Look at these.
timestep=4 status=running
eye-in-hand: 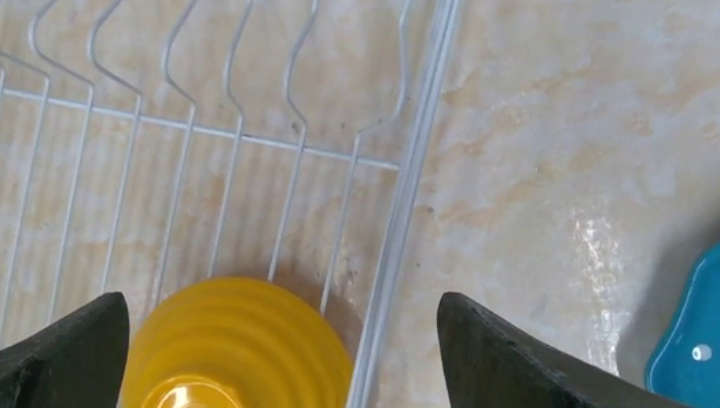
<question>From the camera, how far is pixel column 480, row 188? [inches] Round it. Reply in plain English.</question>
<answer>I'd say 12 inches.</answer>
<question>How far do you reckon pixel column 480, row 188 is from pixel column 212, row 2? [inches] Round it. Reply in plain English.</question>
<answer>Roughly 7 inches.</answer>
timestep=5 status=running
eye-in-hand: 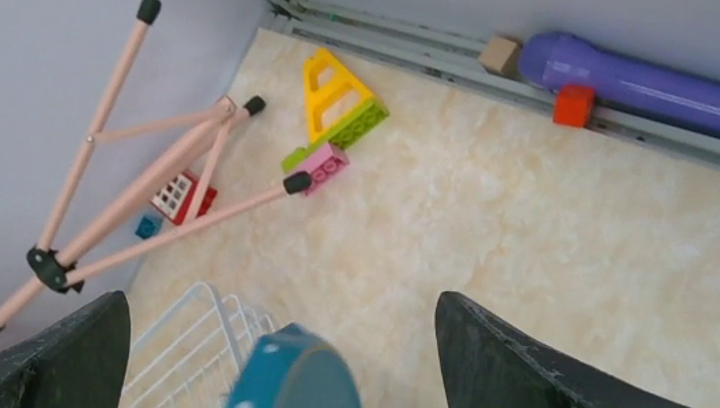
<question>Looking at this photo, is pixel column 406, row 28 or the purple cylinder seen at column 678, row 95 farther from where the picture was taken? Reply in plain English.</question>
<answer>Pixel column 406, row 28, it's more distant.</answer>
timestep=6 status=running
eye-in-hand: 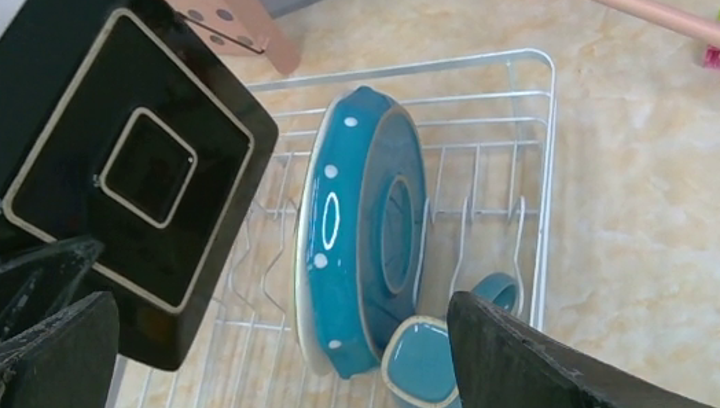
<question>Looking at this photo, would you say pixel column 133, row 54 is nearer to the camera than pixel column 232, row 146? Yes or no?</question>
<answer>Yes.</answer>
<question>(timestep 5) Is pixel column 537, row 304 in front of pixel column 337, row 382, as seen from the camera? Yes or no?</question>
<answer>No.</answer>
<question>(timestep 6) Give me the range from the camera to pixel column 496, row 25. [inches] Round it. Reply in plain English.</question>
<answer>Maybe 23 inches.</answer>
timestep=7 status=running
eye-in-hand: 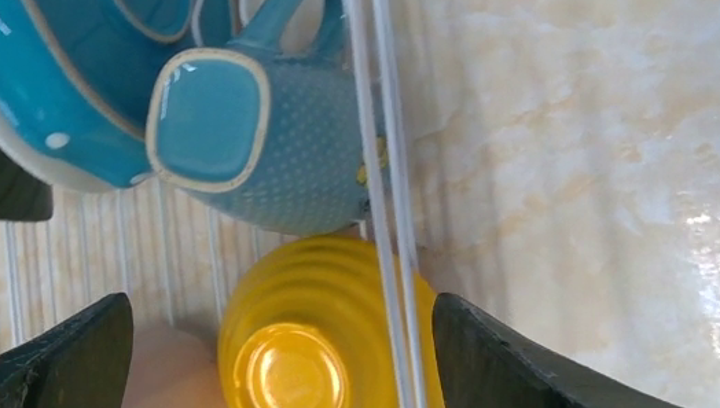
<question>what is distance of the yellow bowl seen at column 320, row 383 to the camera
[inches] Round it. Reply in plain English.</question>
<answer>It's 10 inches away.</answer>
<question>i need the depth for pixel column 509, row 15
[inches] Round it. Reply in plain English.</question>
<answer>Depth: 12 inches.</answer>
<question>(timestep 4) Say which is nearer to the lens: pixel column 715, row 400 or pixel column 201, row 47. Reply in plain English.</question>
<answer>It's pixel column 715, row 400.</answer>
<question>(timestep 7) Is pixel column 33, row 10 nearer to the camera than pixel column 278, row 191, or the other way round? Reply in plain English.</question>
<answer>Pixel column 33, row 10 is closer to the camera.</answer>
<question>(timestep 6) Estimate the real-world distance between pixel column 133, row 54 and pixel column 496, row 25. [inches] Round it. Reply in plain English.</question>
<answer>Around 14 inches.</answer>
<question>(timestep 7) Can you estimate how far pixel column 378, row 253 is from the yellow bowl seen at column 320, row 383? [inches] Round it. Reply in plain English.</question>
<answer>Around 3 inches, point to point.</answer>
